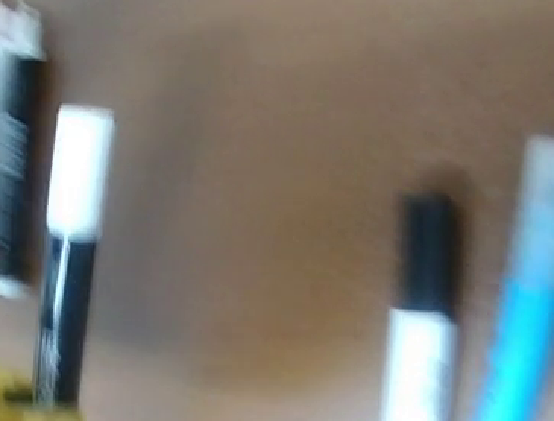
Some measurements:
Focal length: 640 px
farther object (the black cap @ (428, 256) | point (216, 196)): point (216, 196)
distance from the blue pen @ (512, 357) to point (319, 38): 11.3 centimetres
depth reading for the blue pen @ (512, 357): 14.8 centimetres
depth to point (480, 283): 16.7 centimetres
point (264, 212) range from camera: 20.8 centimetres
